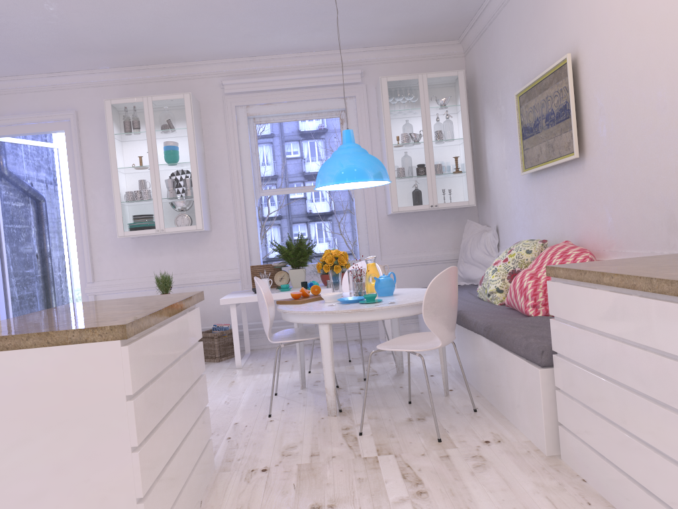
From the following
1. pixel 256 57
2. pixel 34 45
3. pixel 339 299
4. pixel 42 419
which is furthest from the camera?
pixel 256 57

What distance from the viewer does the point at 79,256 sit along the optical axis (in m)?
5.99

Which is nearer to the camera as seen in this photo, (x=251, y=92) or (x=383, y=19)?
(x=383, y=19)

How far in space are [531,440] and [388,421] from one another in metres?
0.80

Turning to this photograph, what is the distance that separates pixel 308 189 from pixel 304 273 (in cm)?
110

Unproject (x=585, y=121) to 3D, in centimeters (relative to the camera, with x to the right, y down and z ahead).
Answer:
(148, -80, 353)

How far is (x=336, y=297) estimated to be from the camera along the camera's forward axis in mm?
3836

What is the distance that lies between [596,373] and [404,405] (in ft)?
5.14

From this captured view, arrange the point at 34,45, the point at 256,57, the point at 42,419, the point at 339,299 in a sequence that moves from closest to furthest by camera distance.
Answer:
the point at 42,419, the point at 339,299, the point at 34,45, the point at 256,57

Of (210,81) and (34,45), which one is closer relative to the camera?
(34,45)

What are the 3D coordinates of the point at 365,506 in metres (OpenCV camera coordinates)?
(0.10, 0.97, 2.27)

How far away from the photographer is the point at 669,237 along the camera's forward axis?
9.14ft

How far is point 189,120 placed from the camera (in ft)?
18.2

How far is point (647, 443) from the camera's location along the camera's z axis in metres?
1.87

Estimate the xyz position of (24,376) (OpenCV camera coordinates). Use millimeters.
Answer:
(-929, 359, 1737)

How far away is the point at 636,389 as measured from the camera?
1.86 meters

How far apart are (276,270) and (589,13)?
3470mm

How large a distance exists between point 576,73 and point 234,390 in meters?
3.14

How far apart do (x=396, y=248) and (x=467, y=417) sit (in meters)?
3.00

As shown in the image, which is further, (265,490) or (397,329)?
(397,329)

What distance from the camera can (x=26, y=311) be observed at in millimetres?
6365

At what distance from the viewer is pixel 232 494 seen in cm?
249

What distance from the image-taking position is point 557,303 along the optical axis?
95.8 inches
